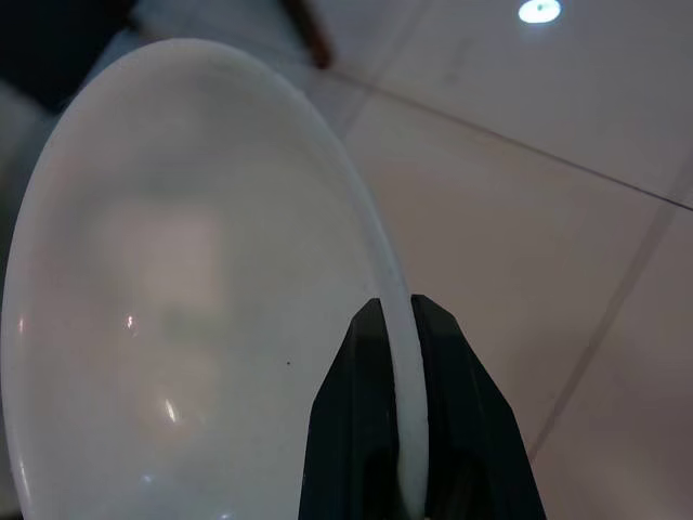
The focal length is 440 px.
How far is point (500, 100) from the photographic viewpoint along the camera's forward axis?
805 millimetres

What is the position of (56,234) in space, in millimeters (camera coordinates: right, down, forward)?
(-100, -7, 155)

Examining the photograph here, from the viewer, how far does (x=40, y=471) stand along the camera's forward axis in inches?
5.99

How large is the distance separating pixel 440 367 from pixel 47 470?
0.502 ft

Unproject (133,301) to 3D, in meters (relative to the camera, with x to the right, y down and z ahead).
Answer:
(-0.074, 0.017, 0.156)

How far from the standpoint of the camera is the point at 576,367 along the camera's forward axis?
0.643 metres

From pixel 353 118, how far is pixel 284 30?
0.283m

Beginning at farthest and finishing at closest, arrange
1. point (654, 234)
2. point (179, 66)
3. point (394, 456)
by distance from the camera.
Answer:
1. point (654, 234)
2. point (179, 66)
3. point (394, 456)

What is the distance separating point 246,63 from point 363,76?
2.757 ft

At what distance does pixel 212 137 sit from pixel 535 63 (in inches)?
33.66

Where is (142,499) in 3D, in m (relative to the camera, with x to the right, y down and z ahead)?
(-0.066, 0.080, 0.144)

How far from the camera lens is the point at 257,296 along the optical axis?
12.7 centimetres

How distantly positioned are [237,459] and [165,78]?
11.0 centimetres

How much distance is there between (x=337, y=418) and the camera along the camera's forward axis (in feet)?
0.221

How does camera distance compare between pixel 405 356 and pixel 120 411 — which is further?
pixel 120 411

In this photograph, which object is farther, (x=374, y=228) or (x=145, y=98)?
(x=145, y=98)

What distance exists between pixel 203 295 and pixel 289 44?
928 millimetres

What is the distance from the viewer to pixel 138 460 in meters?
0.149

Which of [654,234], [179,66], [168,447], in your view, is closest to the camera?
[179,66]

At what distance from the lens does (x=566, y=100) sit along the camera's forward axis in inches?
31.17

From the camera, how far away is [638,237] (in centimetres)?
67.3

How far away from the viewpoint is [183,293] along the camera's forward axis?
14.4 cm

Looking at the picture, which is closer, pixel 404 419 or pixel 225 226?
pixel 404 419
